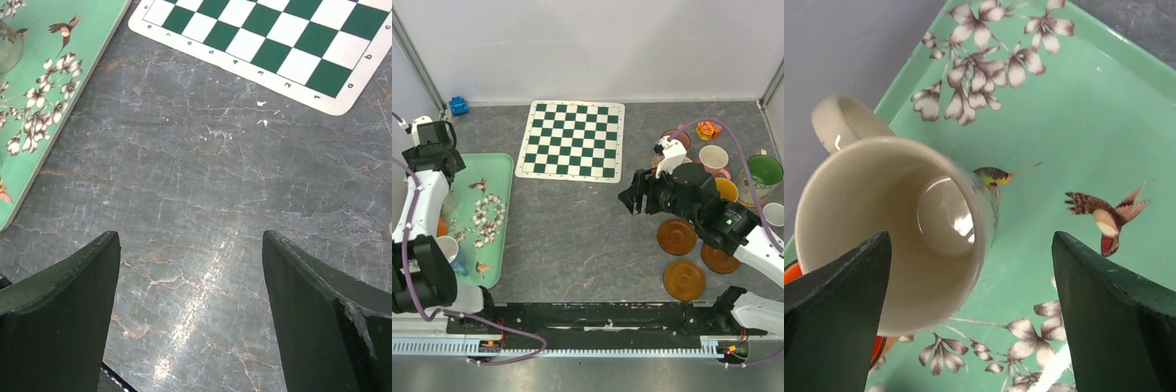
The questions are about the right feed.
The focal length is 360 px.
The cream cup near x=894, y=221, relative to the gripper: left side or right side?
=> Hmm, left.
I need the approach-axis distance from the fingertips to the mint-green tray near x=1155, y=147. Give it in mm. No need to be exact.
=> Estimated 119 millimetres.
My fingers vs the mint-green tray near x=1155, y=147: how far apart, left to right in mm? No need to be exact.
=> Something like 140 millimetres to the right.
